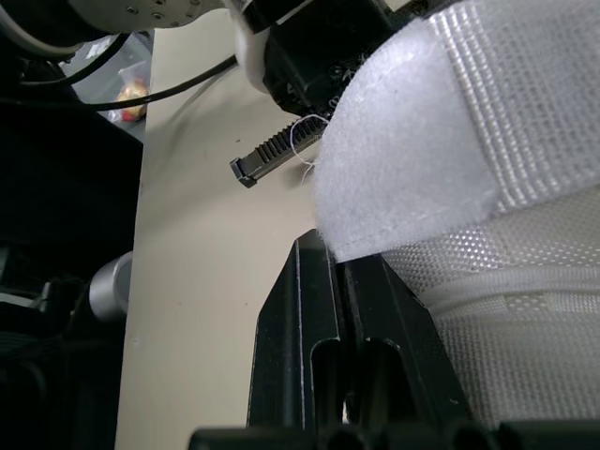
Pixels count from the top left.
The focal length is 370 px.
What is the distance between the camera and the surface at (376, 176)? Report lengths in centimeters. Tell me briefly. Measured from the camera, the surface at (376, 176) is 6.3 centimeters away.
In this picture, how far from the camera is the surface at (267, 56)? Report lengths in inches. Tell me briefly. The depth of the surface at (267, 56) is 5.0 inches.
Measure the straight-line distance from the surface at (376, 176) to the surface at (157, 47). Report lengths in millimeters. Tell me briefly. The straight-line distance between the surface at (376, 176) and the surface at (157, 47) is 319 millimeters.
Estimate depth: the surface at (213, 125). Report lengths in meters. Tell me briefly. The estimated depth of the surface at (213, 125) from the camera is 0.246 meters.
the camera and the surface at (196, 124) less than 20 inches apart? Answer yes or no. yes
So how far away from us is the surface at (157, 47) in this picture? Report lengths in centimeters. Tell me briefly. The estimated depth of the surface at (157, 47) from the camera is 31.2 centimeters.
